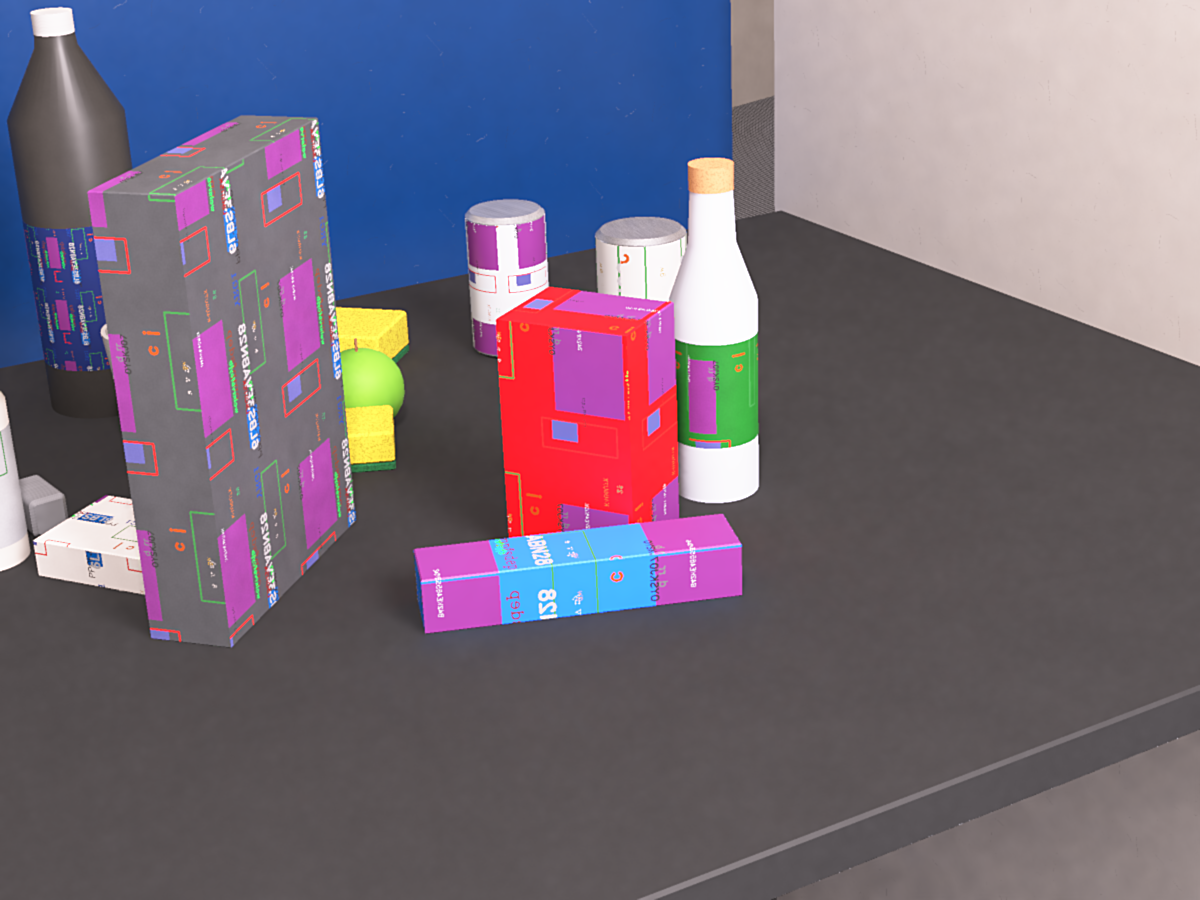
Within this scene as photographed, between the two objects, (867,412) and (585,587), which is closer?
(585,587)

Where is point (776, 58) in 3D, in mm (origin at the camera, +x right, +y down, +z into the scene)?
(179, -397, 1951)

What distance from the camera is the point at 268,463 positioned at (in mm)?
1185

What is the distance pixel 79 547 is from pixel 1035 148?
34.56 inches

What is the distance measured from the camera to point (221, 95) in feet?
5.866

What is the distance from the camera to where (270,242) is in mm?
1165

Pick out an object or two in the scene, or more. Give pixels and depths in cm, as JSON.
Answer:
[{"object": "can", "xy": [503, 263], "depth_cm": 157.5}, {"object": "plug", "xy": [42, 505], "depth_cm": 130.8}]

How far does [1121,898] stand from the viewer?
5.811ft

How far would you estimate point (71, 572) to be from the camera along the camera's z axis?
4.088 ft

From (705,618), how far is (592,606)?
2.74 inches

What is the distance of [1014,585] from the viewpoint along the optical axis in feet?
3.919

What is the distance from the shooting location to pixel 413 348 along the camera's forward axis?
1647 millimetres

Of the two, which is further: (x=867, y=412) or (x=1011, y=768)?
(x=867, y=412)

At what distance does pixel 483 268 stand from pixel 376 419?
8.76 inches

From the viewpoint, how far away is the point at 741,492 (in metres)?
1.329

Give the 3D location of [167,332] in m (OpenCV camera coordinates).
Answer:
(-0.244, -0.066, 1.084)

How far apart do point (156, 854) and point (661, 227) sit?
0.767m
